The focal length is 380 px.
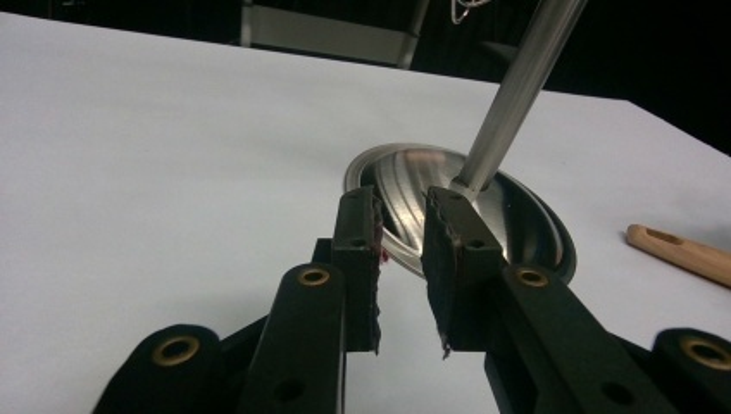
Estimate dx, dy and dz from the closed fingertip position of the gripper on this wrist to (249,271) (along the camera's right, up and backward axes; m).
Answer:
(-0.059, -0.025, -0.047)

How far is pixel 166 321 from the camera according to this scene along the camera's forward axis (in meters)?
0.13

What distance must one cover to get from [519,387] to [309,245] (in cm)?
13.0

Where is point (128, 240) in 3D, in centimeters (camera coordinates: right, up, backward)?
(-9.9, -1.4, -15.6)

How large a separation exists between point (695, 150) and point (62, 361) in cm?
66.0

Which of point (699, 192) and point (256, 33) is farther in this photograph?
point (256, 33)

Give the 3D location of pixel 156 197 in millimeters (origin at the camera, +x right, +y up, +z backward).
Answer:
(-101, 5, -180)

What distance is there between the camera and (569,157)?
354 mm

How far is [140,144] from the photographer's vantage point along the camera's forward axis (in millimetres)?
209

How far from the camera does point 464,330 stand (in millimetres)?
79

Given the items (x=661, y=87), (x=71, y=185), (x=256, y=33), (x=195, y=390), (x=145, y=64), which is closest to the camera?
(x=195, y=390)

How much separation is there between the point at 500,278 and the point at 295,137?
0.21 m

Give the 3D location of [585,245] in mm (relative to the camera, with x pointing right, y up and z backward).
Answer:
(141, -25, -239)

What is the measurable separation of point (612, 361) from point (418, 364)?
103 millimetres

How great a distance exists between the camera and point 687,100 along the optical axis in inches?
43.35

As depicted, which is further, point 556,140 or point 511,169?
point 556,140

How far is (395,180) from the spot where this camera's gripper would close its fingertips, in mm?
126

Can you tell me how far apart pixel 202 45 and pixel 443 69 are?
6.497ft

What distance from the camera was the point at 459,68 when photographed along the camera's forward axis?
2.13 m

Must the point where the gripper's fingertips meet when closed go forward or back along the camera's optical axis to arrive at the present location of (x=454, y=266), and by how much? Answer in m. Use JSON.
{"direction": "back", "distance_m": 0.037}

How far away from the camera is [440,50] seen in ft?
6.72

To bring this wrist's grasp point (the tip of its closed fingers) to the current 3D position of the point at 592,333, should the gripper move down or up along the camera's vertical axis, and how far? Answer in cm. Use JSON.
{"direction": "down", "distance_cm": 1.7}

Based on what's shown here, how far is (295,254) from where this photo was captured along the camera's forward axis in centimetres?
17.3

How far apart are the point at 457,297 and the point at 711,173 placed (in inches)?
20.38

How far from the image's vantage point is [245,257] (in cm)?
16.4

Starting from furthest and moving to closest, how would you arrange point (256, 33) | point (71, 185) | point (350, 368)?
point (256, 33), point (71, 185), point (350, 368)
